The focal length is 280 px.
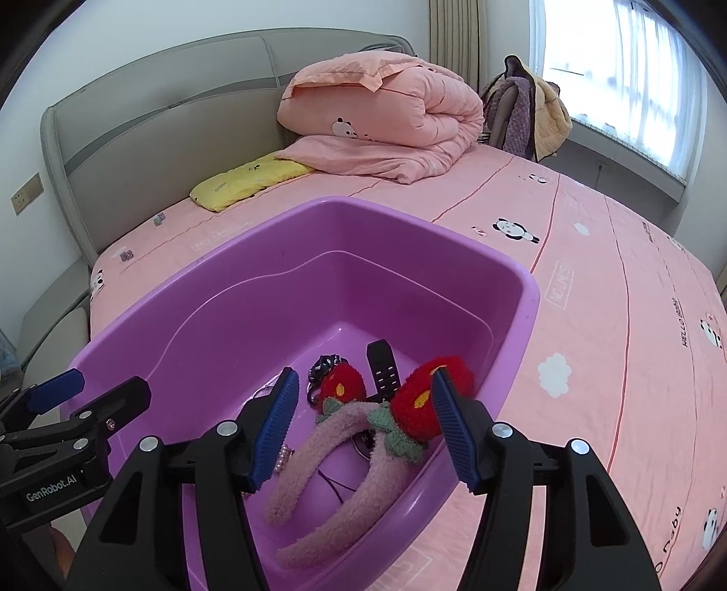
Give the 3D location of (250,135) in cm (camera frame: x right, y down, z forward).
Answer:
(-44.2, -67.4, 85.5)

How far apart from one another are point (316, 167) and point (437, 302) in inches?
31.17

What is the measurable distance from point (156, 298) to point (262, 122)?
1009mm

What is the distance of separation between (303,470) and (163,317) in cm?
19.7

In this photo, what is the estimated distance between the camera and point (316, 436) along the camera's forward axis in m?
0.259

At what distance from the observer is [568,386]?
314 mm

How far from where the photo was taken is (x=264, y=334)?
31.3 cm

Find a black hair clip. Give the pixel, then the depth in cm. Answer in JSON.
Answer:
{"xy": [384, 371], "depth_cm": 22.9}

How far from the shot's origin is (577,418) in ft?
0.911

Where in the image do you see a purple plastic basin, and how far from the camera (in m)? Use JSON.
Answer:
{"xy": [523, 318], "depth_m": 0.164}

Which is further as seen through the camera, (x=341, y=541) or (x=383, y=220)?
(x=383, y=220)

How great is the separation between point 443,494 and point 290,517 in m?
0.219

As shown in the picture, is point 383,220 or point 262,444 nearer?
point 262,444

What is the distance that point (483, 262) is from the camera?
0.731ft

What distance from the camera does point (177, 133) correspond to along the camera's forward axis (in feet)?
2.128

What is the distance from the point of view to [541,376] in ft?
1.085

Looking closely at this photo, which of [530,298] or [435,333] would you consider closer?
[530,298]

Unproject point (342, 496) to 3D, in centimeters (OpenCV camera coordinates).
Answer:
(-2.4, 19.2, 24.3)

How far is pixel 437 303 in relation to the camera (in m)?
0.282
